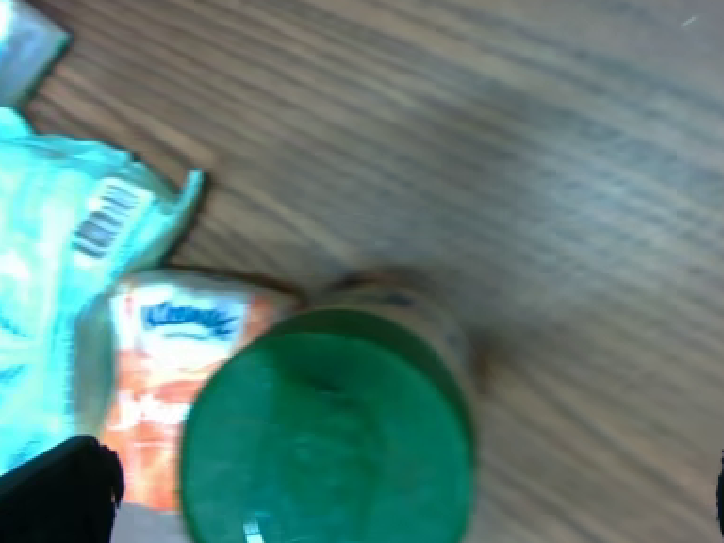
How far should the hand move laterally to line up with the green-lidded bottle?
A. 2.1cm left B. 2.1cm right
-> A
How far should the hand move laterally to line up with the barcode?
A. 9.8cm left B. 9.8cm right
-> A
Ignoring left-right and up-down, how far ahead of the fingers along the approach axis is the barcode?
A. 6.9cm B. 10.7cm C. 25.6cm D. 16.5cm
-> B
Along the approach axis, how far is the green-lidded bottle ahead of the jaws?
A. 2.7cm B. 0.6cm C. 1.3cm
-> A
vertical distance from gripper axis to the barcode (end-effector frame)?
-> 0.5cm up
